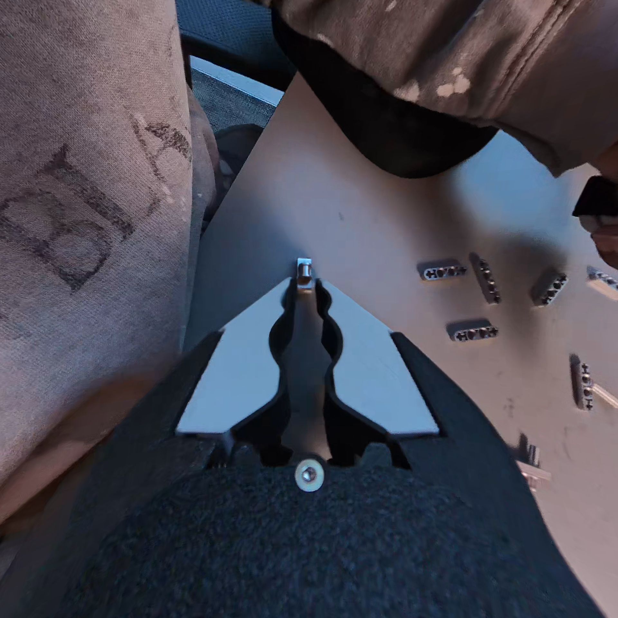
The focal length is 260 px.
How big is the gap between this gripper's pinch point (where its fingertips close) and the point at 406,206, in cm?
8.9

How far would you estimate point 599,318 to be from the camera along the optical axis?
179 millimetres

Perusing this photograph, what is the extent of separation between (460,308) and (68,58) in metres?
0.204

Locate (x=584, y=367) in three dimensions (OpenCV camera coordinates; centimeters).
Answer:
(17.8, 3.8, 16.8)

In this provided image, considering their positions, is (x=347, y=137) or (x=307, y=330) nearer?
(x=307, y=330)

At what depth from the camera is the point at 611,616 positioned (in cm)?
14.3

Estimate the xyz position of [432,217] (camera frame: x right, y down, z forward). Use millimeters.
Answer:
(85, -63, 177)

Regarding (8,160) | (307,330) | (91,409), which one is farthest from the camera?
(307,330)

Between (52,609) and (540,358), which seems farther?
(540,358)

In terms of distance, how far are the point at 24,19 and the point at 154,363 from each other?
0.112 metres

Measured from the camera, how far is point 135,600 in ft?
0.123

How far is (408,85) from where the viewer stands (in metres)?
0.149

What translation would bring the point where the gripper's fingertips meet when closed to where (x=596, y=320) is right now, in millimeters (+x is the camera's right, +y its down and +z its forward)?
(198, 23, 26)

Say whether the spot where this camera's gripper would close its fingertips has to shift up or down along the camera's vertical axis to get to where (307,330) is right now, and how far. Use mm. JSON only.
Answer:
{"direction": "down", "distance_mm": 27}

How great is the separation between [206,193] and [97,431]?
126 mm

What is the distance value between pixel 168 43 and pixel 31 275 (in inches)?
3.84

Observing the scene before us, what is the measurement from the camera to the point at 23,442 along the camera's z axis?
8.7 cm

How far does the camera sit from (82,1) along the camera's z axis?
7.5 centimetres

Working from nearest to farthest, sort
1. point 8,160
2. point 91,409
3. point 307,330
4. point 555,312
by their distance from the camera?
point 8,160, point 91,409, point 307,330, point 555,312

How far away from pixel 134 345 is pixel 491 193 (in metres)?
0.239

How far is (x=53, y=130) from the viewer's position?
76 millimetres

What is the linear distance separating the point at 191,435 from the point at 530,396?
0.641ft

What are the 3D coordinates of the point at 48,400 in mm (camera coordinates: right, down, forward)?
(-88, 31, 88)

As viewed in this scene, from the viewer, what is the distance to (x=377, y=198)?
6.87 inches

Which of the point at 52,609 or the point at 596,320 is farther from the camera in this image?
the point at 596,320

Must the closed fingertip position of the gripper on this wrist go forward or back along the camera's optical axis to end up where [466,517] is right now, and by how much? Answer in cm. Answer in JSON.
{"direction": "back", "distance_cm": 10.6}

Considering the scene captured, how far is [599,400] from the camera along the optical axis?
0.168m
